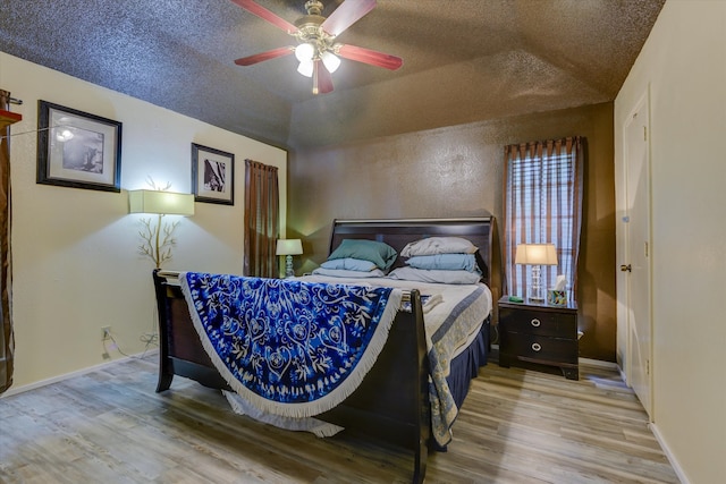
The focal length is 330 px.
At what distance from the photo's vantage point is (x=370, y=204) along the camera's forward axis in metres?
4.45

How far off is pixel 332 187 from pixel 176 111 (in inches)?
81.4

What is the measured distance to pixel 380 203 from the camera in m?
4.37

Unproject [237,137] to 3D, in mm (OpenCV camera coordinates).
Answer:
(-1647, -1371, 4340)

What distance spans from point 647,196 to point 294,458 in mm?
2678

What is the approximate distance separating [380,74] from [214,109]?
6.36ft

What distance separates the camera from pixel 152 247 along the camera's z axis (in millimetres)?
3410

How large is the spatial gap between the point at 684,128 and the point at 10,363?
14.7 feet

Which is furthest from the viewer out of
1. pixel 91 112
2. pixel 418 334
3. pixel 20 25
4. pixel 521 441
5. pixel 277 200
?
pixel 277 200

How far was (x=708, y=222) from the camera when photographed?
1.39 meters

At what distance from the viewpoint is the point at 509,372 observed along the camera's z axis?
295 centimetres

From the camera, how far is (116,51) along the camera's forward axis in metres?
2.78

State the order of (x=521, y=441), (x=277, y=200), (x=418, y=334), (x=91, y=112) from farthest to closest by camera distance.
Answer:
(x=277, y=200)
(x=91, y=112)
(x=521, y=441)
(x=418, y=334)

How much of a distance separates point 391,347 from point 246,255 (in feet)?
10.7

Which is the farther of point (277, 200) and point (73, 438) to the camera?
point (277, 200)

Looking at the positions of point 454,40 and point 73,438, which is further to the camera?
point 454,40

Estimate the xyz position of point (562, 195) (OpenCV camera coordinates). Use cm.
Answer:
(198, -46, 328)

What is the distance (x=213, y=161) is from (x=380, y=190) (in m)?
2.10

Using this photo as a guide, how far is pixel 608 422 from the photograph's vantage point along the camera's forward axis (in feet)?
6.93

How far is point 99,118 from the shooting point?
2.99 meters

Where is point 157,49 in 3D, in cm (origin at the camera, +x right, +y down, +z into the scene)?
(-180, -169, 289)

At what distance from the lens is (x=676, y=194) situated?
1700 millimetres

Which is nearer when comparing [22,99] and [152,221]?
[22,99]
